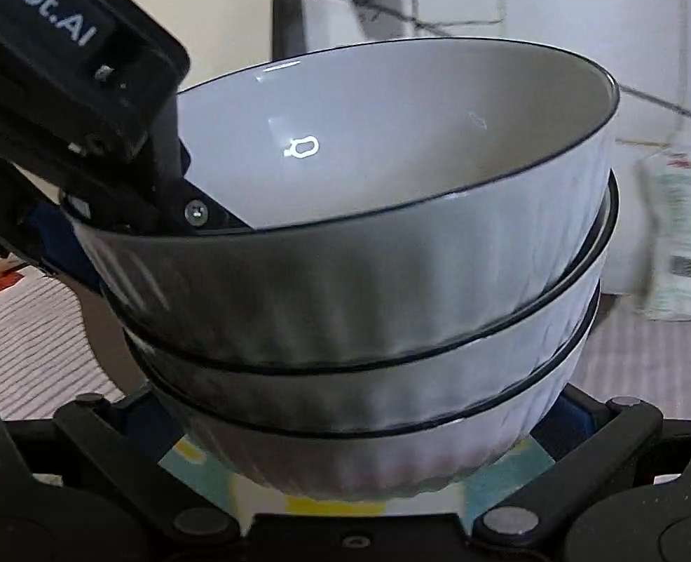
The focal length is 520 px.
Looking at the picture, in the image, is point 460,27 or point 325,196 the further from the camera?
point 460,27

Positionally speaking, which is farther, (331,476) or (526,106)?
(526,106)

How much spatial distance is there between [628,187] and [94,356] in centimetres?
45.9

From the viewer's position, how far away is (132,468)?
0.068 metres

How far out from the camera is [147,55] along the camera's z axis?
0.214 feet

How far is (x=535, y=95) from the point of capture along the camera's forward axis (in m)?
0.115

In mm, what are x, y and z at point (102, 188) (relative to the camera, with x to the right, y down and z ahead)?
(-41, -15, 79)

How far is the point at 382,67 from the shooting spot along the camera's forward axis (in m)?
0.141

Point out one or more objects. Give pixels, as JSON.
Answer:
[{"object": "teal plate", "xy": [476, 489]}]

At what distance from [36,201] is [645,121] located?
41.3 centimetres

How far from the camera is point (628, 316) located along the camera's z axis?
0.377 metres

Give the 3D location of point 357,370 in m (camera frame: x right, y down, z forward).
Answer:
(0.002, 0.012, 0.070)

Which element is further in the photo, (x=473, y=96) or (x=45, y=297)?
(x=45, y=297)

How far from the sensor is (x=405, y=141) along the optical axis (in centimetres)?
14.2

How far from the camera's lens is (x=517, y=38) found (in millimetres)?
378

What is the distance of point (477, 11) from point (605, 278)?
0.257 meters

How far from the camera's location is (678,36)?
0.310 metres

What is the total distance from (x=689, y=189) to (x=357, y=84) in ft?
1.047
